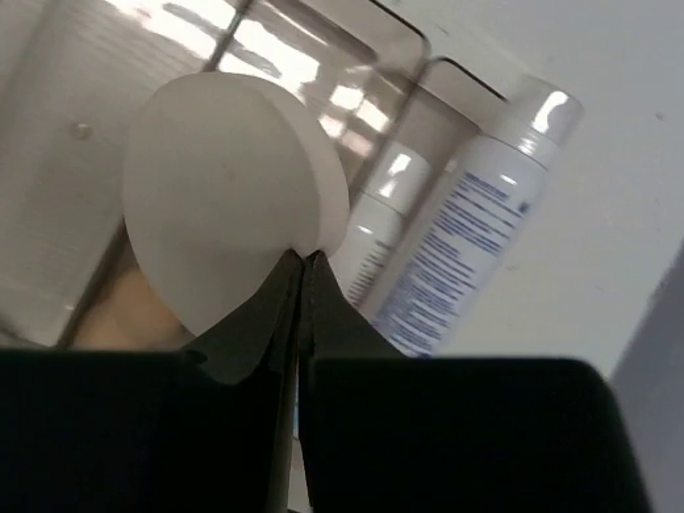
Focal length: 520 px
Which of the bottle at x=486, y=197 and the white cap at x=400, y=174 is at the front, depth-wise?
the bottle
The white cap at x=400, y=174 — how wide is it in reality in metres?
0.026 meters
Tell me the distance between the bottle at x=486, y=197 and the white cap at x=400, y=174. Report lengths in metres.
0.052 meters
